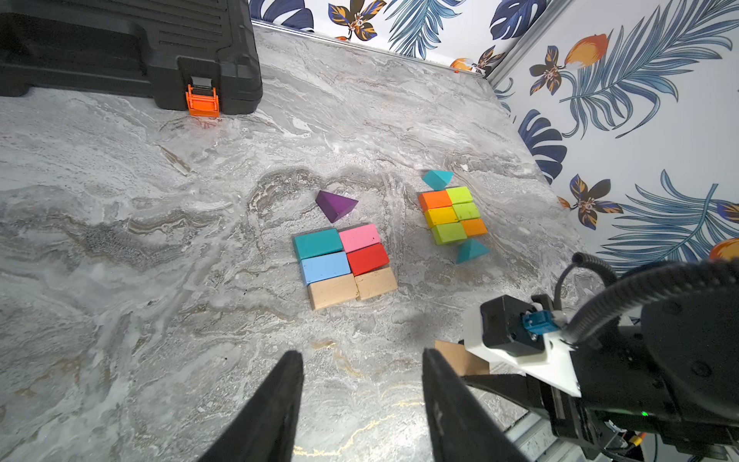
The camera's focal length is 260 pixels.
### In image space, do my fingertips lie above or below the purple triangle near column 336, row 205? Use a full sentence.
In the picture, the fingertips are below the purple triangle near column 336, row 205.

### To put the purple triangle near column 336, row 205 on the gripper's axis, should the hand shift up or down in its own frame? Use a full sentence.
In gripper coordinates, the vertical direction toward the purple triangle near column 336, row 205 is down.

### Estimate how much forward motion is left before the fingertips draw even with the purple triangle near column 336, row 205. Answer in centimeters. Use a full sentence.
Depth-wise, along the approach, the purple triangle near column 336, row 205 lies in front of the fingers by 28.1 centimeters.

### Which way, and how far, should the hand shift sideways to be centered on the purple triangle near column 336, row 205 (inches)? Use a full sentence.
Taken left-right from the claw, the purple triangle near column 336, row 205 is located 1.5 inches left.

